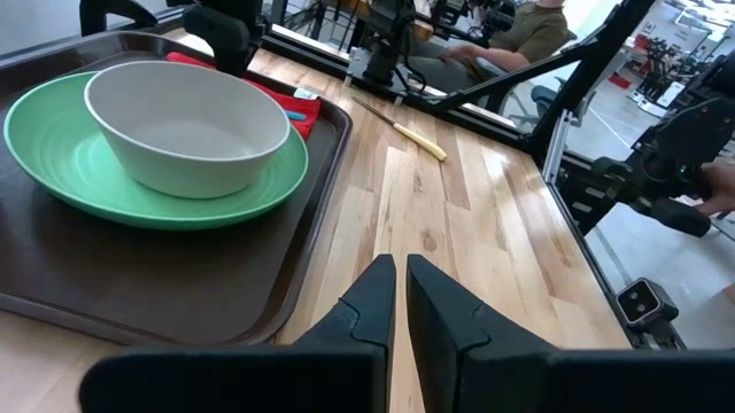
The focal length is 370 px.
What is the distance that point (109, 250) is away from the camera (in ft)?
0.926

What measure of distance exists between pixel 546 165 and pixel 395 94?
330 mm

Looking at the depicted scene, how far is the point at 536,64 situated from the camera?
697 millimetres

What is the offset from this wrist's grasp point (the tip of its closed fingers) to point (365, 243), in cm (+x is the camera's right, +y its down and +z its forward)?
(-1.4, 1.7, 28.5)

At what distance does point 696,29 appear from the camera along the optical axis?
4003 millimetres

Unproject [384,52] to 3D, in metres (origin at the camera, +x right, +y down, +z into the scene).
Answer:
(0.027, -0.304, 0.713)

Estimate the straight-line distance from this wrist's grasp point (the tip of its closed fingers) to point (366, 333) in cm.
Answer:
4.8

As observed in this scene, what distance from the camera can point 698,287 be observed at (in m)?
2.538

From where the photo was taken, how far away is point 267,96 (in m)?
0.397

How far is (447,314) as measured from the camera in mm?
70

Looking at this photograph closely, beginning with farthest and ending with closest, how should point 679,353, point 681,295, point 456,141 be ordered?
1. point 681,295
2. point 456,141
3. point 679,353

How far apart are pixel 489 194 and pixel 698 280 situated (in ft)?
9.856

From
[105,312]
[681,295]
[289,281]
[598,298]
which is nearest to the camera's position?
[105,312]

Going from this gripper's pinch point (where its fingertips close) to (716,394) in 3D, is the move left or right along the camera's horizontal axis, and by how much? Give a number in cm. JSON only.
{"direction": "right", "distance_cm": 2.4}

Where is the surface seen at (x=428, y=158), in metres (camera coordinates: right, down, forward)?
(0.096, -0.084, 0.609)

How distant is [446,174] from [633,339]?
12.56 inches

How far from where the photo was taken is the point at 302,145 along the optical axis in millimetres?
418

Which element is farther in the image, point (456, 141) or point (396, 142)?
point (456, 141)

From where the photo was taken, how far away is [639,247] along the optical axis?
2697 mm

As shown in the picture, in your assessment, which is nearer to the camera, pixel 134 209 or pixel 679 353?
pixel 679 353

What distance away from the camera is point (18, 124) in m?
0.299

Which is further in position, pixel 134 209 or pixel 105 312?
pixel 134 209

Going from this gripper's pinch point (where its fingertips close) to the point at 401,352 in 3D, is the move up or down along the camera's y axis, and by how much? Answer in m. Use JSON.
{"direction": "down", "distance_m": 0.099}

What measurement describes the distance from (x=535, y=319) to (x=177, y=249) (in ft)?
1.177

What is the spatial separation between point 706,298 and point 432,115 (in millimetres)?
2809

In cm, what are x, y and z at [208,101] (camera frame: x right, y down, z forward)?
(-17.5, -11.8, 40.1)

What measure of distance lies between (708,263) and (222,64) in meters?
3.797
